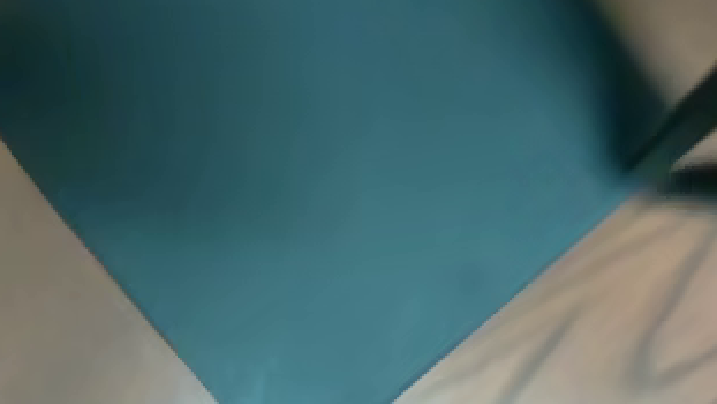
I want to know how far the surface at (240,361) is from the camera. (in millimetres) roughly 240mm
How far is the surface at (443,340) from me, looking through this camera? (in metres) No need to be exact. roughly 0.26m
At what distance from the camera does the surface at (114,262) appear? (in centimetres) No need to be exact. roughly 24cm
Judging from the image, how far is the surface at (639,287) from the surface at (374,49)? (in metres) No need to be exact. roughly 0.20m
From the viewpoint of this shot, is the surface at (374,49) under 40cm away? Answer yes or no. yes
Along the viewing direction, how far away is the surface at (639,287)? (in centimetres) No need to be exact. roughly 37cm
